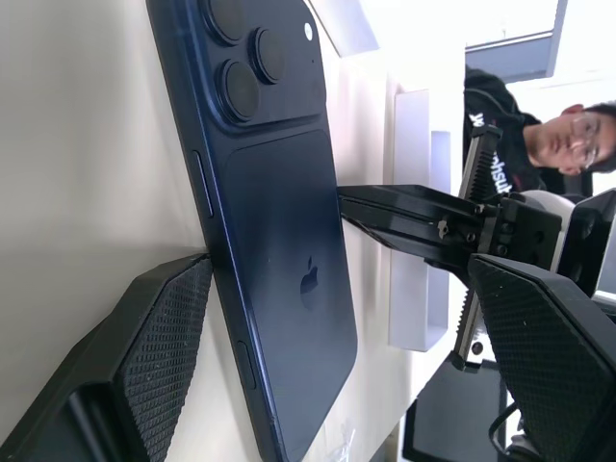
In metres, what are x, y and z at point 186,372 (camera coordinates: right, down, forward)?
(-0.026, 0.030, 0.082)

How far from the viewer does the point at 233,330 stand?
105 millimetres

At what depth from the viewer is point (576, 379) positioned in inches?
2.40

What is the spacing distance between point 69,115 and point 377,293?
19.5 cm

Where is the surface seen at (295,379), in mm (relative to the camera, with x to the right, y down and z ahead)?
(-3, 47, 121)

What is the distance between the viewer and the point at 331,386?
145 mm

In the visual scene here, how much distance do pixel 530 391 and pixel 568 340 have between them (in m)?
0.016

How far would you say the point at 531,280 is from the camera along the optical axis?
0.248ft

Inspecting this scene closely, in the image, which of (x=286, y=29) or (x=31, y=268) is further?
(x=286, y=29)

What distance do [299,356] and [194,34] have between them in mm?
95

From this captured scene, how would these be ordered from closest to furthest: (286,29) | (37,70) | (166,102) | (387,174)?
(37,70), (166,102), (286,29), (387,174)

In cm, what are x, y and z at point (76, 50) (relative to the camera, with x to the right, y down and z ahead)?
(-4.4, -3.5, 7.0)

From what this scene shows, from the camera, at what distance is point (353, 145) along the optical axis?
7.49 inches

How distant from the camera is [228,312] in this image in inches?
4.04

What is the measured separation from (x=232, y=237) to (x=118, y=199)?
27mm

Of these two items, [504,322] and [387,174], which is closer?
[504,322]

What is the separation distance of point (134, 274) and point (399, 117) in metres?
0.215

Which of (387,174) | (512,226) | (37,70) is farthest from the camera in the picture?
(387,174)

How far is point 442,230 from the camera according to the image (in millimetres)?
159

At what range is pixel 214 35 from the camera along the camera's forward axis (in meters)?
0.086

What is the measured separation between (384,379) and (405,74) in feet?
0.711

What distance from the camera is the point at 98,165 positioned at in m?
0.075

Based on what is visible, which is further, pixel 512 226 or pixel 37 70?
pixel 512 226
